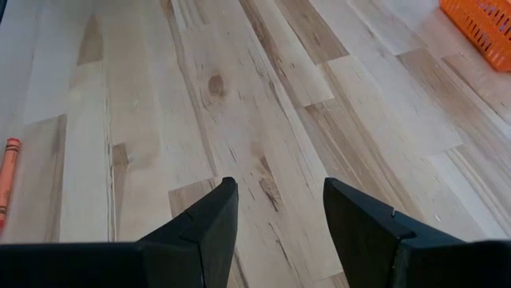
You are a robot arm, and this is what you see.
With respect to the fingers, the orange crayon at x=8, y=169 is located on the left.
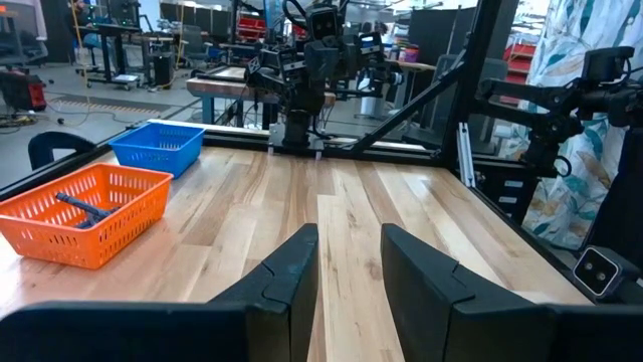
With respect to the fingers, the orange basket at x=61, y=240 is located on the left.
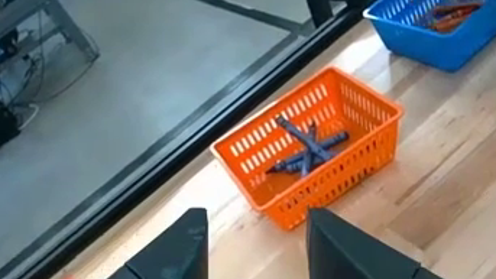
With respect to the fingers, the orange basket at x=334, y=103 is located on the right.
